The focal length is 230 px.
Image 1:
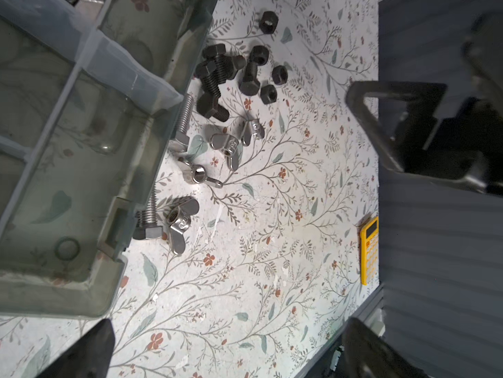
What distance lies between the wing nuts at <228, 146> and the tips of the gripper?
19.0 centimeters
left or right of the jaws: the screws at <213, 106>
left
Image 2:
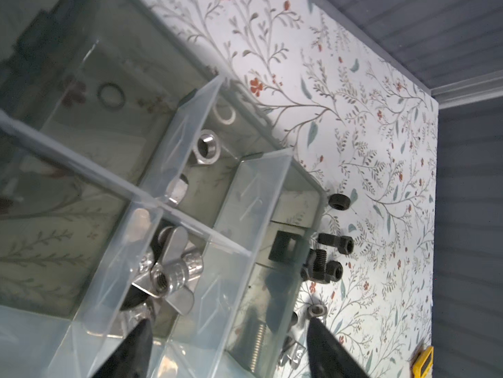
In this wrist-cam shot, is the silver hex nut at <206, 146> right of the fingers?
nope
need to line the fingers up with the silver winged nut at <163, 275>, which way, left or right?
left
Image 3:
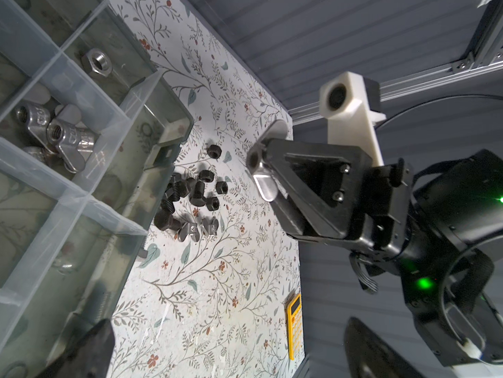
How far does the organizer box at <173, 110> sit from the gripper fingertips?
25.2 centimeters
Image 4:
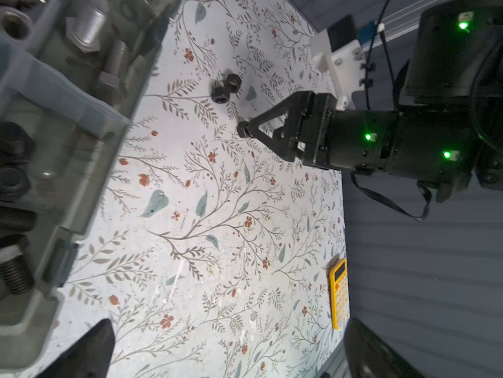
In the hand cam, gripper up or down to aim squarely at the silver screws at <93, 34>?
up
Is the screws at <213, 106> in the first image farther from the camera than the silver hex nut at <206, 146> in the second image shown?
yep
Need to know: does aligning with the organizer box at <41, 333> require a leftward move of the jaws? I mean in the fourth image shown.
yep
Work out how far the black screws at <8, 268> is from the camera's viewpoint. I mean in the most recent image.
14.5 centimeters
